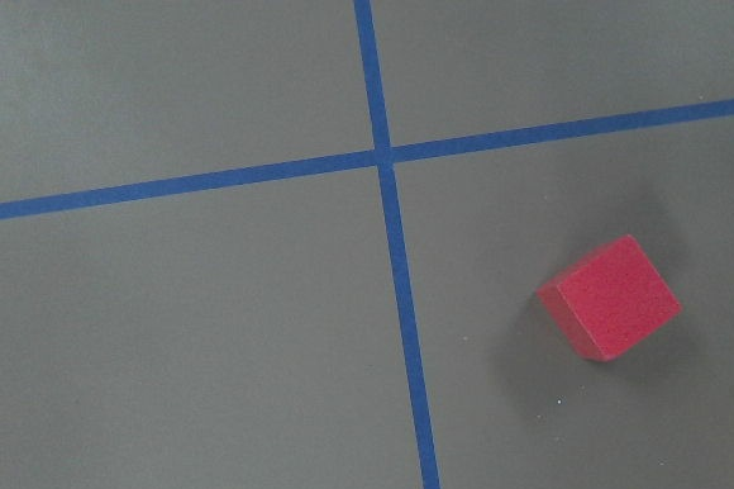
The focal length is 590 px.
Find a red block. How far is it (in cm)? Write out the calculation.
Location: (609, 300)
Opposite edges: (564, 332), (654, 269)
Size in the image = √((654 - 564)² + (332 - 269)²) = 110 px
Physical size ≈ 6.1 cm
Depth = focal length · physical size / size in the image = 590 · 6.1 / 110 = 32.7 cm
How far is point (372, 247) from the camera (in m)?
0.359
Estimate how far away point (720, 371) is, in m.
0.360
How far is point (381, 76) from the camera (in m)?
0.361
